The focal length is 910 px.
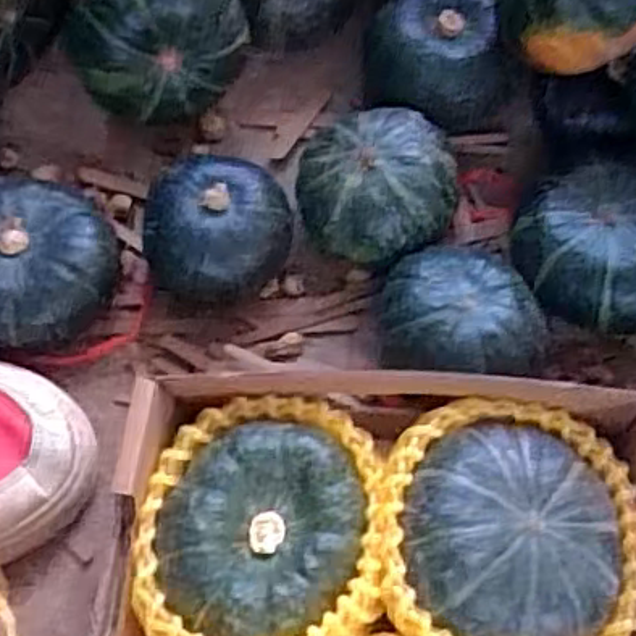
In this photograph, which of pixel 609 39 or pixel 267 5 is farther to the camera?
pixel 267 5

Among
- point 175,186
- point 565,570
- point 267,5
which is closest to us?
point 565,570

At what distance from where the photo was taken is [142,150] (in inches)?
20.12

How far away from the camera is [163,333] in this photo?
459 millimetres

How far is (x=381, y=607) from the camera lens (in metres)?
0.36

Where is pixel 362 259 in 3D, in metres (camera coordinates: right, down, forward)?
(0.022, -0.029, 0.450)

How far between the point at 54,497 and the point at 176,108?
0.21 meters

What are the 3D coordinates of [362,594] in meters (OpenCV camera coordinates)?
(0.017, 0.106, 0.355)

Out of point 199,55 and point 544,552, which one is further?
point 199,55

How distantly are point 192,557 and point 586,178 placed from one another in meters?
0.25

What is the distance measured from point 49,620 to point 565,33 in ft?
1.15

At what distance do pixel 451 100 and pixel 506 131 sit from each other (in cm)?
4.2

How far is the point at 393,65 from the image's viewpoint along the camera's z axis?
18.85 inches

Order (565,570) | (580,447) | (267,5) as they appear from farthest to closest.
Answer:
1. (267,5)
2. (580,447)
3. (565,570)

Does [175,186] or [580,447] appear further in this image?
[175,186]

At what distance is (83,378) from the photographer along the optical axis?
0.45 m

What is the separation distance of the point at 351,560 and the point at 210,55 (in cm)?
26.1

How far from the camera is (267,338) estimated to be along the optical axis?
18.04 inches

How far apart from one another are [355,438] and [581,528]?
0.321 ft

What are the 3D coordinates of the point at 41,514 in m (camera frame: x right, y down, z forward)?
(-0.121, 0.086, 0.409)

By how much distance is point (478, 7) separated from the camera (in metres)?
0.48

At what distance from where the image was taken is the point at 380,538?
366 millimetres

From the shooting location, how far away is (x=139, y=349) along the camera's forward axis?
0.46 meters
